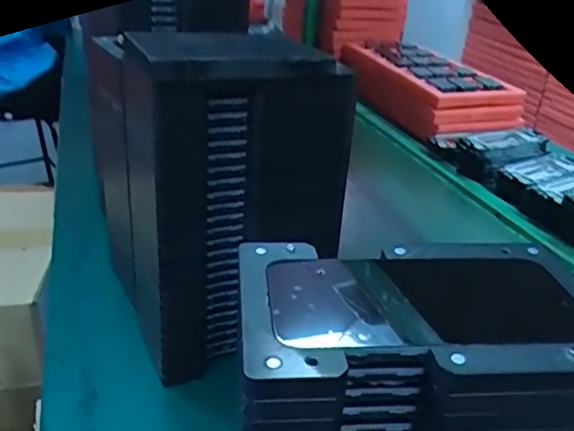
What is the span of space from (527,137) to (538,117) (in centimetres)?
162.9

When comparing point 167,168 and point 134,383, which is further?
point 134,383

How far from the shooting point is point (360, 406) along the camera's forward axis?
268mm

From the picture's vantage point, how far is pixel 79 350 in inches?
23.13

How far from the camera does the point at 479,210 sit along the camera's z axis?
0.999 meters

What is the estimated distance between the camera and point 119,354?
57.6cm

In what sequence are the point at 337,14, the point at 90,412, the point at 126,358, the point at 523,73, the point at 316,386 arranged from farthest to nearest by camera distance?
the point at 523,73
the point at 337,14
the point at 126,358
the point at 90,412
the point at 316,386

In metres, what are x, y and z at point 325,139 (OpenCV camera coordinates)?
(0.035, -0.070, 0.517)

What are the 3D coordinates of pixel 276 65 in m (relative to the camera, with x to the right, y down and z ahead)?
(-0.009, -0.123, 0.463)

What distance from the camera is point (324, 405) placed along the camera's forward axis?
244 millimetres

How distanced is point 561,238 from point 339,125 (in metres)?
0.575

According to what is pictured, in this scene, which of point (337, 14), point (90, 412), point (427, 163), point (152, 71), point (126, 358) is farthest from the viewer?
point (337, 14)

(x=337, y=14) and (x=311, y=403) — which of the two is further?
(x=337, y=14)

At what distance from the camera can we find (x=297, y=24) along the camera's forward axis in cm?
220.3

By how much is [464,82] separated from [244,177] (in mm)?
973

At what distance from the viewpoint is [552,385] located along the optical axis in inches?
9.95

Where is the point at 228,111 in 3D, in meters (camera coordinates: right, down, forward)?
(-0.049, -0.087, 0.473)

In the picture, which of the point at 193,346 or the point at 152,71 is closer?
the point at 152,71

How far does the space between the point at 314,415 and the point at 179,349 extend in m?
0.334

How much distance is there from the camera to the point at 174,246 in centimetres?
50.5

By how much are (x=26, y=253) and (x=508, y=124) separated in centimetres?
102.4

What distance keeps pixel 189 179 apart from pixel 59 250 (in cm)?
45.4

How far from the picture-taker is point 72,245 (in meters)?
0.861
